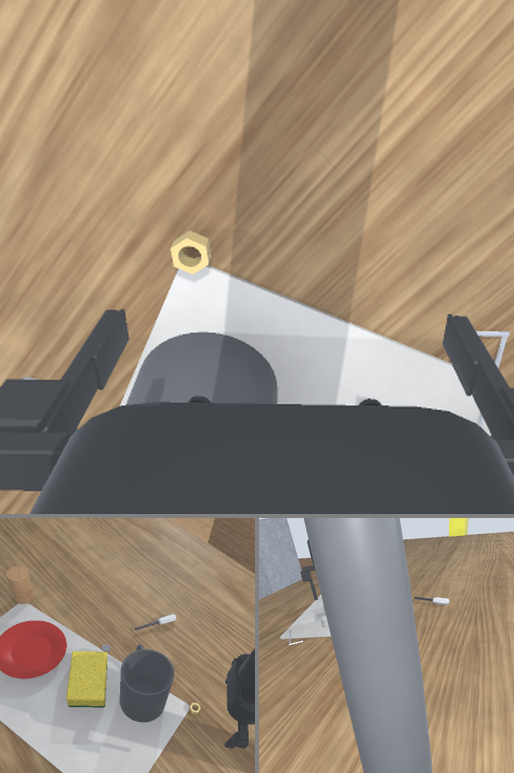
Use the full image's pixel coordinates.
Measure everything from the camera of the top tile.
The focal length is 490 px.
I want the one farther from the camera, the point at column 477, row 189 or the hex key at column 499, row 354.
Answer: Farther: the hex key at column 499, row 354
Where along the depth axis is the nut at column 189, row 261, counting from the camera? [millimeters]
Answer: Maybe 277 mm.
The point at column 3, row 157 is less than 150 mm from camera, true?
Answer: no
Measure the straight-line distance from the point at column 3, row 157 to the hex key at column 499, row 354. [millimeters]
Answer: My estimate is 305 mm.
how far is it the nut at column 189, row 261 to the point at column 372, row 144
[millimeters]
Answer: About 117 mm apart.
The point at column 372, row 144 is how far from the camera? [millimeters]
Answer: Looks like 248 mm.
